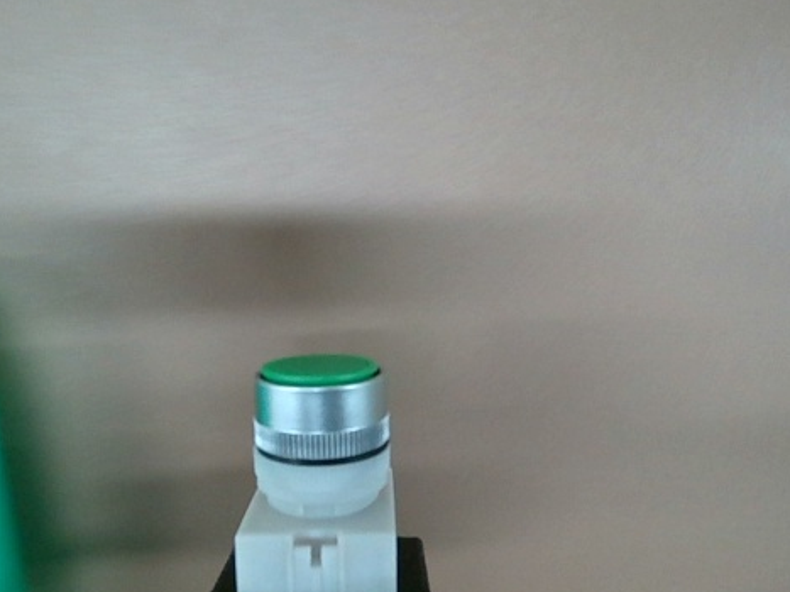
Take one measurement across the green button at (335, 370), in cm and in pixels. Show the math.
Real size: about 2.4 cm
Opposite edges: (261, 370), (378, 370)
Apparent size = 378 - 261 = 117 px
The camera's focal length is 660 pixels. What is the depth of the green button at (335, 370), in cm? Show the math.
Depth = focal length * real size / apparent size = 660 * 2.4 / 117 = 13.5 cm
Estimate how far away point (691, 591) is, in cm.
24.7
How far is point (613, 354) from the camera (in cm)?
22.0
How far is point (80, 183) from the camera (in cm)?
18.2
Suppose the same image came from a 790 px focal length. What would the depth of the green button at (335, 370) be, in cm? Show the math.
Depth = focal length * real size / apparent size = 790 * 2.4 / 117 = 16.2 cm
